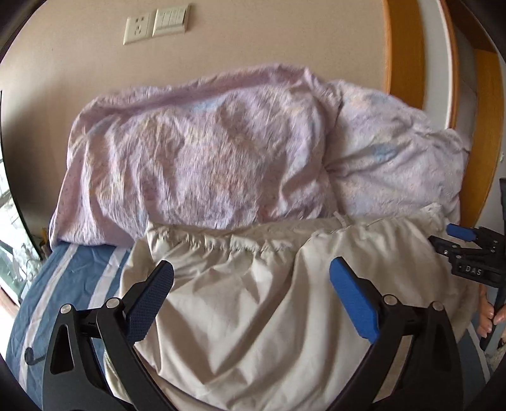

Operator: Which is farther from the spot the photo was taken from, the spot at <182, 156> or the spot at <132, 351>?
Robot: The spot at <182, 156>.
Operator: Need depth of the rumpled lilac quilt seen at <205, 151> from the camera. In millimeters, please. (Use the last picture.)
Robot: About 272 millimeters.
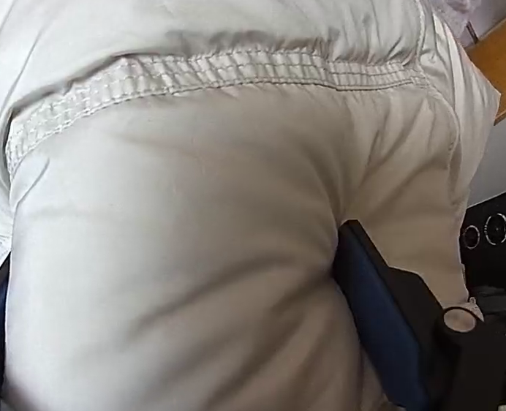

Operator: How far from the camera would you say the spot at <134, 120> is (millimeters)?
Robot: About 87 millimeters.
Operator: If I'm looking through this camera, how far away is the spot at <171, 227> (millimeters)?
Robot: About 85 millimeters.
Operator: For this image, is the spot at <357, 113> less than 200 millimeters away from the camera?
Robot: Yes.
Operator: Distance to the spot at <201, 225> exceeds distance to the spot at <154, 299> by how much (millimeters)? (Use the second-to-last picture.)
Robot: About 207 millimeters.
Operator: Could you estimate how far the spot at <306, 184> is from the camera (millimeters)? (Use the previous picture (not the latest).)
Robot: About 311 millimeters.
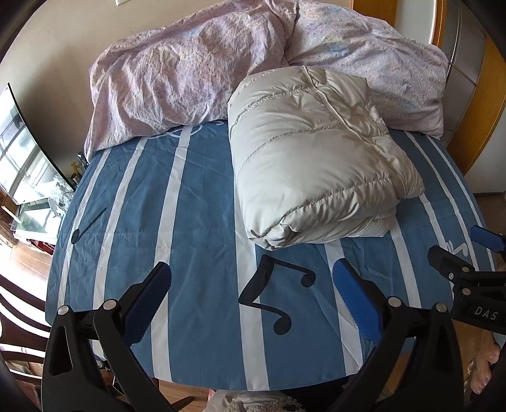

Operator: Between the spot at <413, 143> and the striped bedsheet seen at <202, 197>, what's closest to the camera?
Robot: The striped bedsheet seen at <202, 197>.
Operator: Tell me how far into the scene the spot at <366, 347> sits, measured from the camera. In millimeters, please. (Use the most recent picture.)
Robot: About 181 millimeters.
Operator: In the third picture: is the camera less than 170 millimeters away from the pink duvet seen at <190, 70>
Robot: No.
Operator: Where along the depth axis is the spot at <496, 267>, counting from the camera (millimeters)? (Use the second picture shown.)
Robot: About 223 millimeters.
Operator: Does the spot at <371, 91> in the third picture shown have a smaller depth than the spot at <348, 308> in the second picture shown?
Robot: No.
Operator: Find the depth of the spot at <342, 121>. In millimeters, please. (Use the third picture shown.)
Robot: About 231 millimeters.
